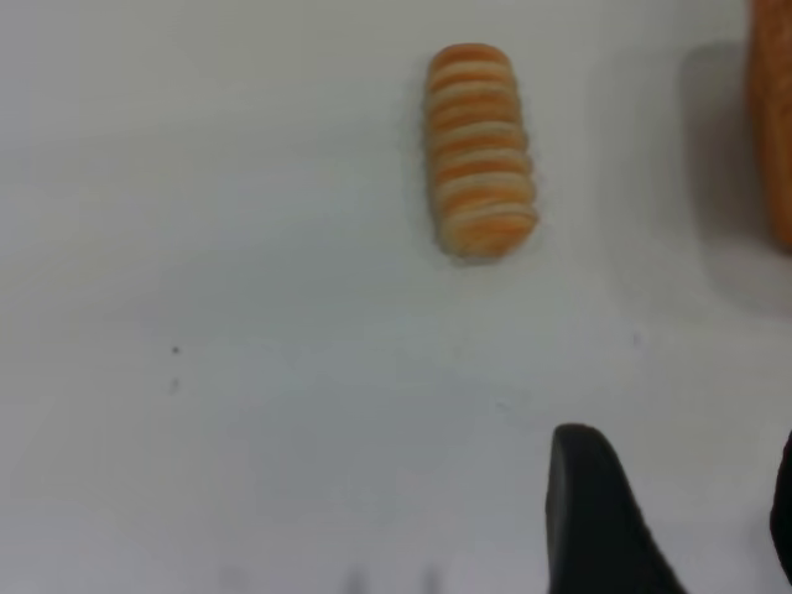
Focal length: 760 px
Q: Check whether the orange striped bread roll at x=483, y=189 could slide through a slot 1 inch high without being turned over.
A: no
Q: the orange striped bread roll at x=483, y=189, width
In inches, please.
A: 2.3 inches
